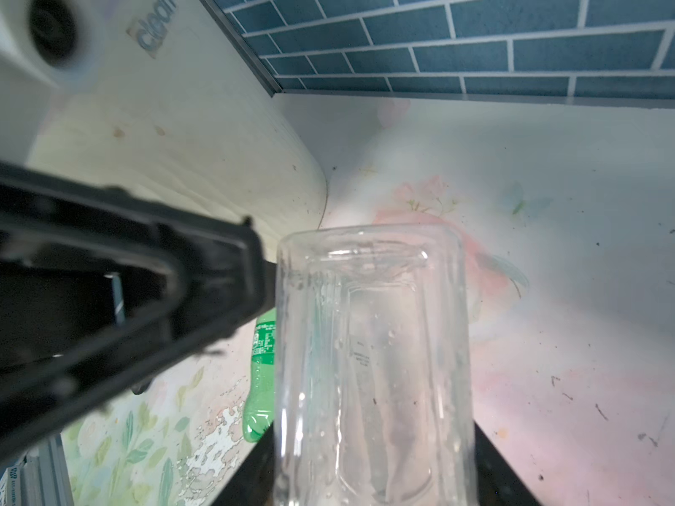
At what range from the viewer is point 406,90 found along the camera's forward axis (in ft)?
1.435

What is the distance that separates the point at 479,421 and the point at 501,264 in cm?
12.8

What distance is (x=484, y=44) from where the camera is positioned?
0.309 meters

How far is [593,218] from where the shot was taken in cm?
22.3

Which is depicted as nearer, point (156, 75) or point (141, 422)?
point (156, 75)

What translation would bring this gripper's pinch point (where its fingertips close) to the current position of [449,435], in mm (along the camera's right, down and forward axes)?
(24, -4, -13)

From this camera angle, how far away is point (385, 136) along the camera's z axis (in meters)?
0.396

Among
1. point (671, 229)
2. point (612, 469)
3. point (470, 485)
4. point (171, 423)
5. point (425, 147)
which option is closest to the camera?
point (470, 485)

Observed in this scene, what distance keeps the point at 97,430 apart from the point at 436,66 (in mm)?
719

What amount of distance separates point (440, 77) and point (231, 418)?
49.0cm

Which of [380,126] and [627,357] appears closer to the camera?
[627,357]

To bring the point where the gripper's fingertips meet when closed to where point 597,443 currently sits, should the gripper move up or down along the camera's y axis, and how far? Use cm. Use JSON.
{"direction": "down", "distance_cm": 6.7}

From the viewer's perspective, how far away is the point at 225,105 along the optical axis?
271mm

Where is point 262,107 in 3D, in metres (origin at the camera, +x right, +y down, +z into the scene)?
(-0.075, -0.141, 0.312)

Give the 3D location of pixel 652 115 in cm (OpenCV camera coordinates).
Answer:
(27.9, -11.5, 22.8)

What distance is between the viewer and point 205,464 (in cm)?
34.4

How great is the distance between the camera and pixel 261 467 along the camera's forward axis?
0.071 m

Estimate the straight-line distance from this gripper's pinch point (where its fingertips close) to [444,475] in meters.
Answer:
0.027

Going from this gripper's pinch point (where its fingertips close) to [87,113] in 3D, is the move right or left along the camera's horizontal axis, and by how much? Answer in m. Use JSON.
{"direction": "left", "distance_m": 0.170}

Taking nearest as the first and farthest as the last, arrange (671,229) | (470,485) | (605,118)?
(470,485)
(671,229)
(605,118)

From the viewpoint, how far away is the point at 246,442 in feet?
1.064

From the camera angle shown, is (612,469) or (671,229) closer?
(612,469)

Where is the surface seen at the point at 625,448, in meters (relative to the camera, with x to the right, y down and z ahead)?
(0.190, 0.121, 0.162)

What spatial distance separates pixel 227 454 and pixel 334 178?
34.9 centimetres

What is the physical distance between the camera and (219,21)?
0.552 metres

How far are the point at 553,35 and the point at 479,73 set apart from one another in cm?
8.7

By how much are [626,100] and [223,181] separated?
0.396 metres
